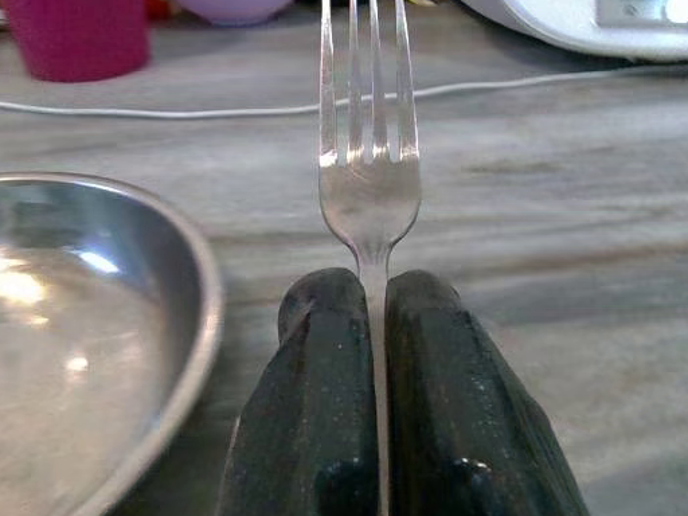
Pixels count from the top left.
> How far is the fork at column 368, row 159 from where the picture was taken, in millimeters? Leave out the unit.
127
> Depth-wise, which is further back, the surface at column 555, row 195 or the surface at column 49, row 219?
surface at column 555, row 195
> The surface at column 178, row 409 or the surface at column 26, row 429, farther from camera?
surface at column 26, row 429
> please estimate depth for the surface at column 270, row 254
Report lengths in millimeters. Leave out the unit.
198
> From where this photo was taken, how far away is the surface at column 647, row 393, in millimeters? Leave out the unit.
153
